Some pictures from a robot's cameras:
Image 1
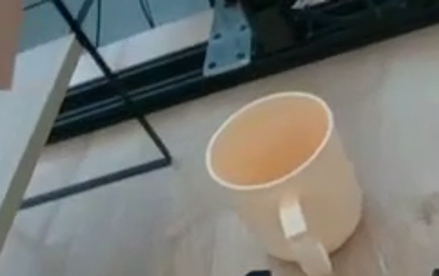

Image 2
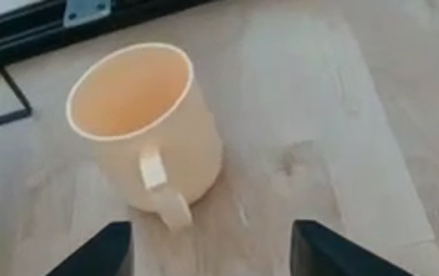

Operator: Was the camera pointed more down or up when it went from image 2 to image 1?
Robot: up
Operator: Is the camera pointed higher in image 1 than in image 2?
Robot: yes
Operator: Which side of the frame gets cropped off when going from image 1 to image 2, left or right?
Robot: left
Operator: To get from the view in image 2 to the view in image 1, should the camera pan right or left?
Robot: left
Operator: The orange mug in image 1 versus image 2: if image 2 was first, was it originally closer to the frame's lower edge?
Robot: no
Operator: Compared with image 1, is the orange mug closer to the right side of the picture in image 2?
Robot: no
